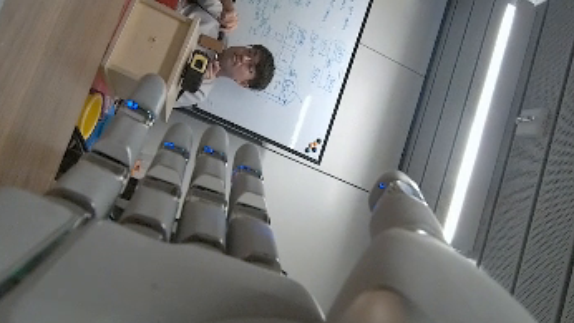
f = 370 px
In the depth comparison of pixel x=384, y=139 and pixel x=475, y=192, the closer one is pixel x=475, y=192.
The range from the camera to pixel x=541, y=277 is 1.45 m.
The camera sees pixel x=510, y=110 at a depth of 1.85 m.
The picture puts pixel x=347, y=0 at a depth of 2.20 m.
